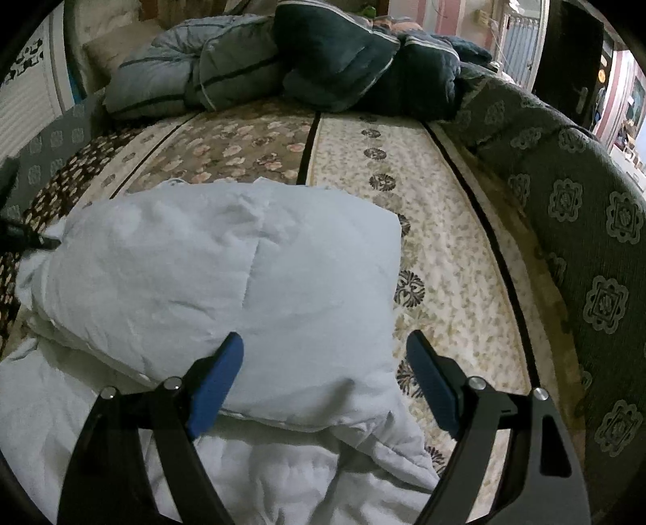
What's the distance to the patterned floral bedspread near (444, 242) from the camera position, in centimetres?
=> 31.5 cm
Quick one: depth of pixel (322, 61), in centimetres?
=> 46.1 cm
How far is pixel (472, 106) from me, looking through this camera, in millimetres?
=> 462 mm
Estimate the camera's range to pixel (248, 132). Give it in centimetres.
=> 49.4 cm
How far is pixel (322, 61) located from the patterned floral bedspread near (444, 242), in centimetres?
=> 53.0 cm
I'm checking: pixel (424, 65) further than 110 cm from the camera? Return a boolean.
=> False
